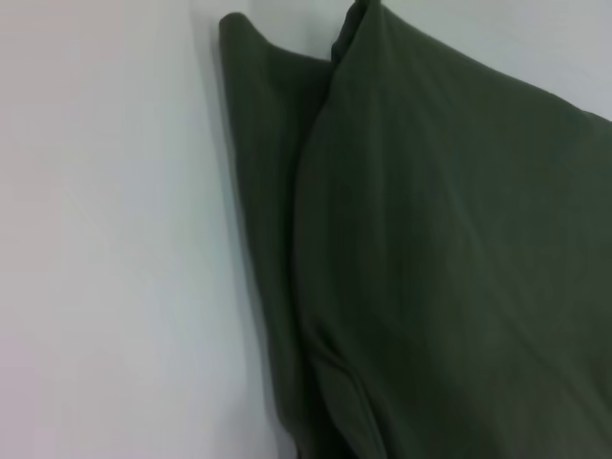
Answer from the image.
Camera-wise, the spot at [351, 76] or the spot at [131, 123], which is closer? the spot at [131, 123]
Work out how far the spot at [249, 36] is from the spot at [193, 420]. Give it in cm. about 16.5 centimetres
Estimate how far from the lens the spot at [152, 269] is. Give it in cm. about 19.8 centimetres
